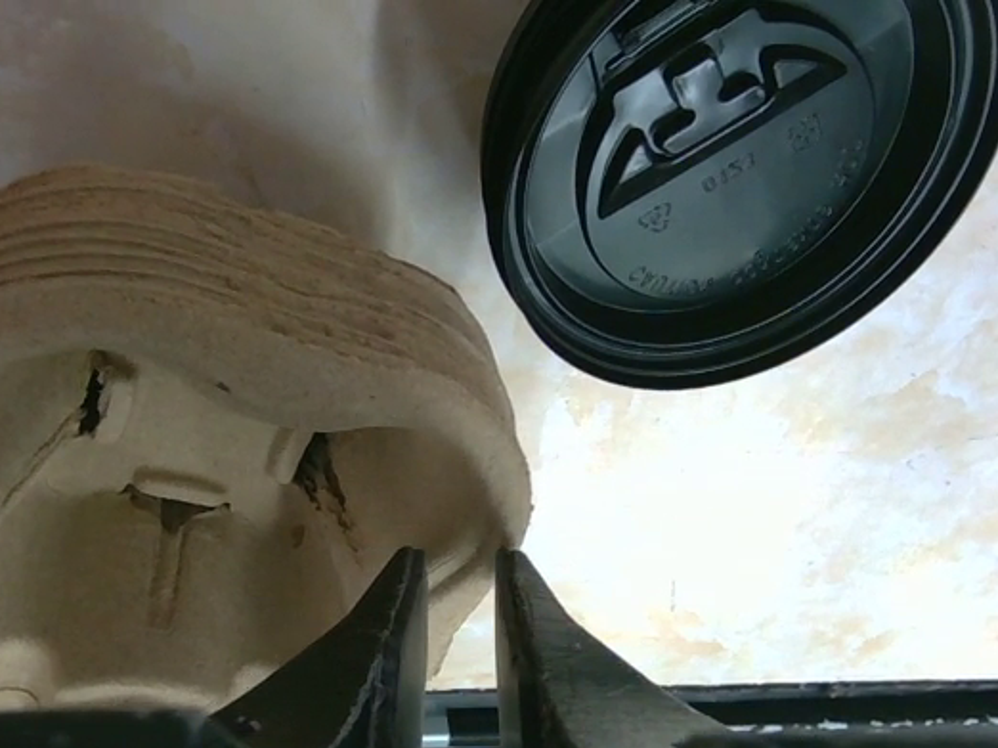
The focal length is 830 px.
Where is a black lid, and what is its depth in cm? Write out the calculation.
Pixel: (737, 148)
Edges: (484, 194), (970, 194)
Apparent size = 970 - 484 = 486 px
Real size ≈ 9.4 cm
Depth = focal length · real size / apparent size = 830 · 9.4 / 486 = 16.1 cm
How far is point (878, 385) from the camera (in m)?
0.235
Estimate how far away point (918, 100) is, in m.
0.153
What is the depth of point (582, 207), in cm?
15.8
